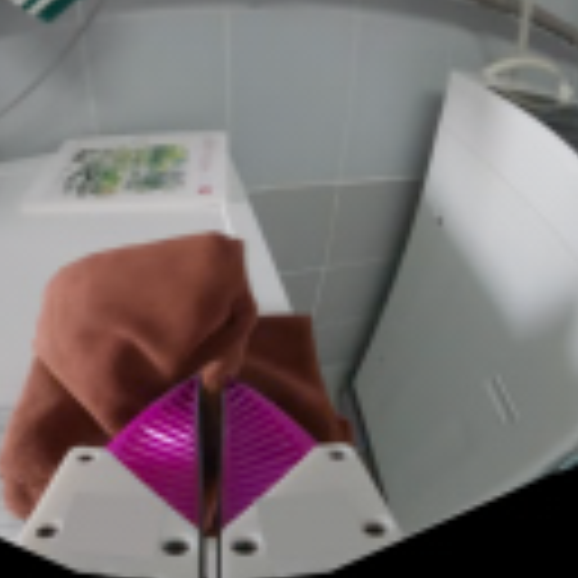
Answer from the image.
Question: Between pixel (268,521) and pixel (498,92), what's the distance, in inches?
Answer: roughly 23.2 in

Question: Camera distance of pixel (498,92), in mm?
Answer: roughly 458 mm

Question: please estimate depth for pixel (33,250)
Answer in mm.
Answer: roughly 330 mm

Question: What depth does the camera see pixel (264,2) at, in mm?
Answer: roughly 438 mm

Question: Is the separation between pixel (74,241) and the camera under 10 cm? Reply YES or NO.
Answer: NO

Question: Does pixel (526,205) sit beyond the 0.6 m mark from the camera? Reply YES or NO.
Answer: NO

